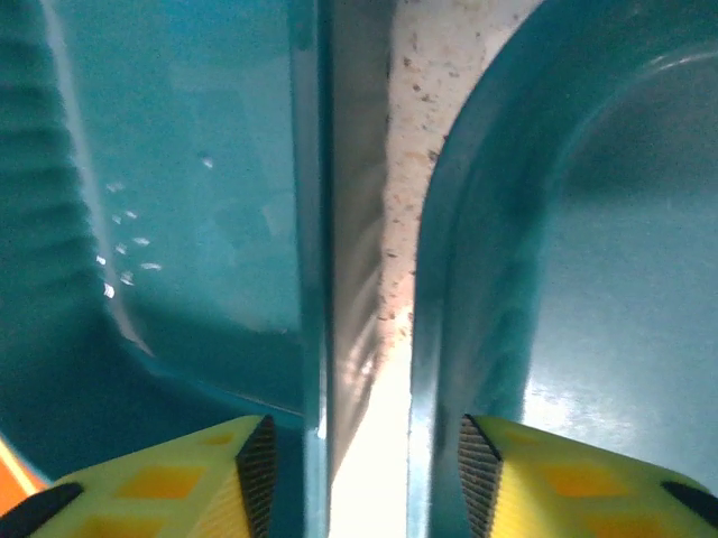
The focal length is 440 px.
**Estimate the extra distance from the camera to the point at <527, 414> compared with the point at <597, 283>.**
1.0 inches.

**How far does the point at <426, 55> lie from the point of view of this shot?**
4.7 inches.

**Depth reading at the point at <230, 127>?**
5.9 inches.

